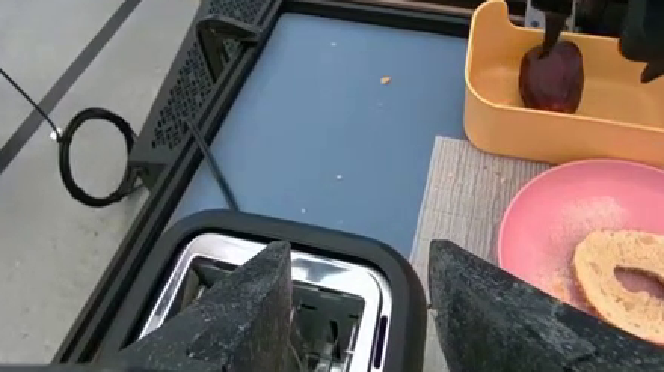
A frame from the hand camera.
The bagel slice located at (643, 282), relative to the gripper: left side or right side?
Right.
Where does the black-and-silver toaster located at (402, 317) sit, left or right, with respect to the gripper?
Right.
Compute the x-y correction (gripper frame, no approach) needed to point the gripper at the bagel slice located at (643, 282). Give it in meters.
Right: 0.232 m, down: 0.142 m.
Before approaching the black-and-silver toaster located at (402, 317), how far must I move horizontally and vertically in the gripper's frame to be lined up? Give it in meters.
Right: 0.022 m, down: 0.065 m.
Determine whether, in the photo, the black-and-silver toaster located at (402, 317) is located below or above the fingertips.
Below.
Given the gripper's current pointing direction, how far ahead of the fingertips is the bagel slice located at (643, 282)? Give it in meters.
0.224 m.
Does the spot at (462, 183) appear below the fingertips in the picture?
No.
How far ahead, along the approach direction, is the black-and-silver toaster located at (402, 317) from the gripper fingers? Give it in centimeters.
7.3 cm.
